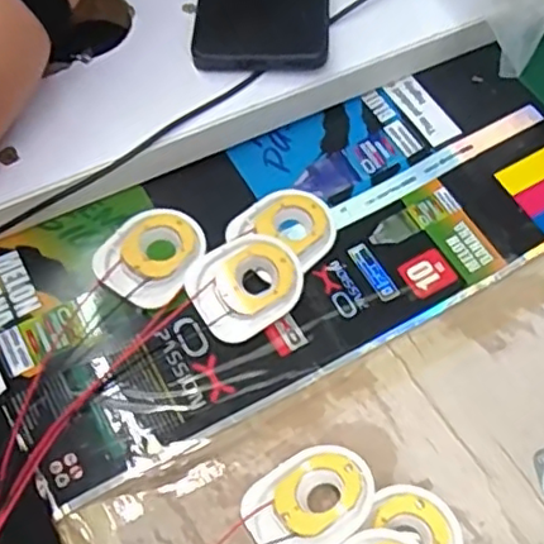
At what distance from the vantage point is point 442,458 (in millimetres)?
334

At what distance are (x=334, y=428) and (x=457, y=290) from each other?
10.2 centimetres

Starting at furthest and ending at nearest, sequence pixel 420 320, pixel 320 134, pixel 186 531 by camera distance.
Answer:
1. pixel 320 134
2. pixel 420 320
3. pixel 186 531

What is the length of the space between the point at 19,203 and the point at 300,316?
158 mm

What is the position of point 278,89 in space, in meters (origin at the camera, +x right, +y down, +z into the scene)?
(0.004, -0.105, 0.416)

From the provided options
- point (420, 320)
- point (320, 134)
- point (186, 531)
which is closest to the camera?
point (186, 531)

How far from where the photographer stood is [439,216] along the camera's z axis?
40.3 cm

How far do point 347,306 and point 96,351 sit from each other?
0.429 feet

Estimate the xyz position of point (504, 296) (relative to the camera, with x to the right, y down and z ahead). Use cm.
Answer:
(12.5, 1.3, 37.7)

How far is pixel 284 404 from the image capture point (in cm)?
35.0

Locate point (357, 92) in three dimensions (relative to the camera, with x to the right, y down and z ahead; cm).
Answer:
(5.3, -11.0, 44.0)

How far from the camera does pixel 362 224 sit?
40.3cm

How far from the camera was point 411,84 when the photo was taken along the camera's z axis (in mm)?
446

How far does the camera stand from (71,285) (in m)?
0.38

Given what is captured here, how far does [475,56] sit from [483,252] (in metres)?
0.14

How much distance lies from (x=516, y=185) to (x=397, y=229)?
7.5cm

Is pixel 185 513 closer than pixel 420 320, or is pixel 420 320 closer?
pixel 185 513

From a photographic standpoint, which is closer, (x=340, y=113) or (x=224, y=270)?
(x=224, y=270)

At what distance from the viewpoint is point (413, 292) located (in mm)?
381

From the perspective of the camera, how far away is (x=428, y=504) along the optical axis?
31.0cm

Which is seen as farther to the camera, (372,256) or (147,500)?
(372,256)

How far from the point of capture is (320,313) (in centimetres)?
37.7

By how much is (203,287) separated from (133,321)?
40mm
